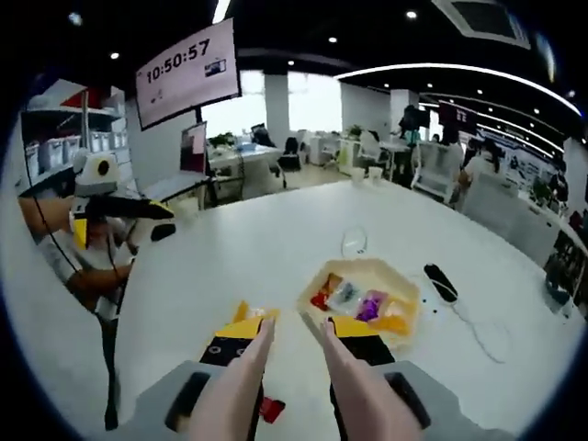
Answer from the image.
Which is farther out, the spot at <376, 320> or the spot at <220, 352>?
the spot at <376, 320>
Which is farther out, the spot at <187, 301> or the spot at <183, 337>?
the spot at <187, 301>
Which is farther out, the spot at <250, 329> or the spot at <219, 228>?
the spot at <219, 228>
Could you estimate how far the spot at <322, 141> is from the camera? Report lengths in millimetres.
3472 mm
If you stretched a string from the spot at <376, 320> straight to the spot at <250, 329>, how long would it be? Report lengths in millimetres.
272 mm
